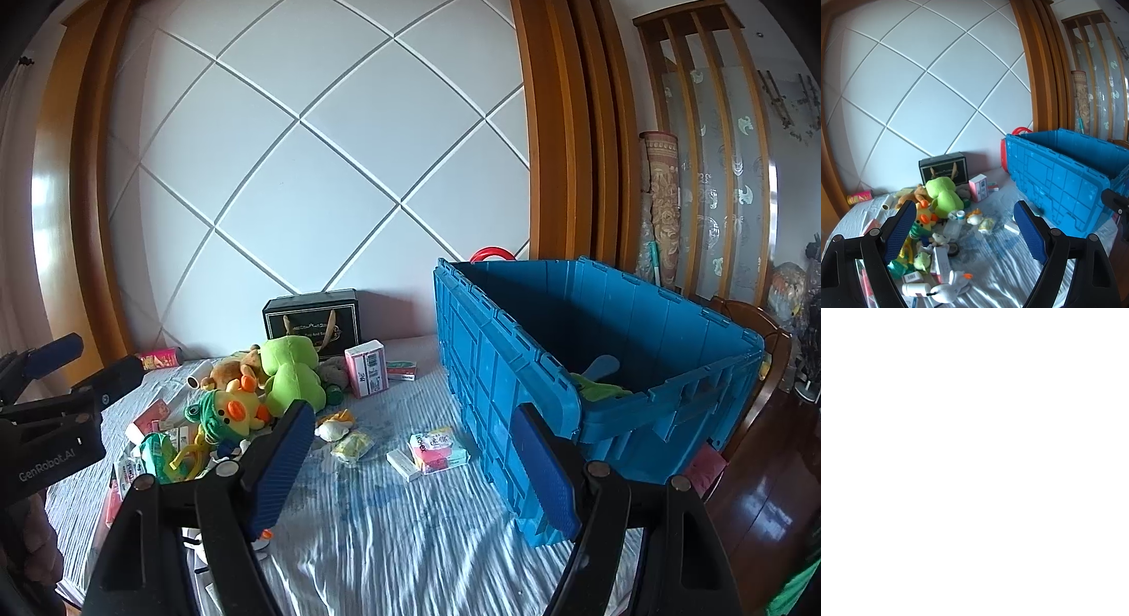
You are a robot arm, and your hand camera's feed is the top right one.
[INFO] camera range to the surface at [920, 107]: 81.9 cm
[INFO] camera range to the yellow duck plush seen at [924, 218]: 49.0 cm
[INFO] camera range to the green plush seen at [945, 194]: 61.4 cm
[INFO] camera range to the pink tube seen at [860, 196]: 71.5 cm
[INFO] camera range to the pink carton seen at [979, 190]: 70.4 cm
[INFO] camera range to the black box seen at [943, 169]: 82.9 cm
